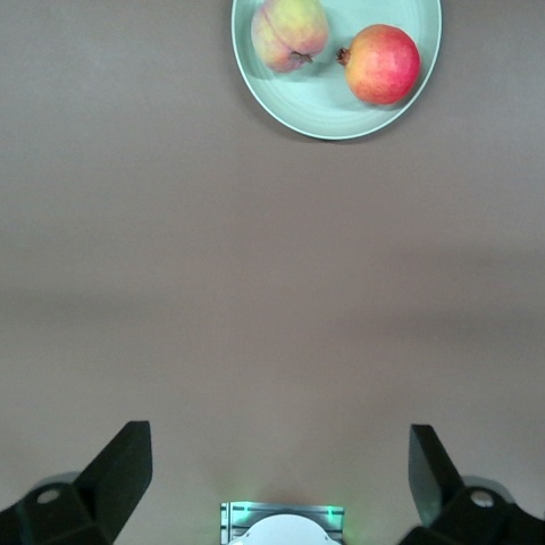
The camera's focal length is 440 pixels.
Question: Ignore everything else; how wide is the round red fruit near (384, 64)?
Answer: 0.078 m

Question: When you look at this picture and think about how far things are from the camera, which would you say is nearer, the pale peach near (290, 30) or the pale green plate near (321, 114)?
Answer: The pale peach

